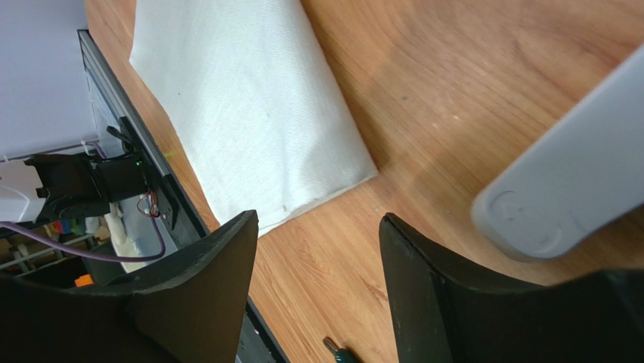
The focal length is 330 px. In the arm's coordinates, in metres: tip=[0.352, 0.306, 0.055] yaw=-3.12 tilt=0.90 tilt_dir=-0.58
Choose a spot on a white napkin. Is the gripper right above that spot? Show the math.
White napkin: at (227, 57)
Going straight down, the gripper lands at: (376, 188)
Error right in the picture ~ -0.141 m
Error up in the picture ~ 0.062 m
Picture right, in the arm's axes = (cos(yaw), sin(yaw)) = (cos(-3.12), sin(-3.12)) = (-1.000, -0.022)
Picture up, in the arm's axes = (-sin(yaw), cos(yaw)) = (0.022, -1.000)
Move = error right * picture right + error up * picture up = -0.141 * (-1.000, -0.022) + 0.062 * (0.022, -1.000) = (0.142, -0.059) m
Goal = tip + move = (0.352, 0.306) + (0.142, -0.059) = (0.494, 0.247) m
Length of the move = sqrt(0.142**2 + (-0.059)**2) = 0.154 m
Lined up (within 0.02 m)? 0.154 >= 0.02, so no
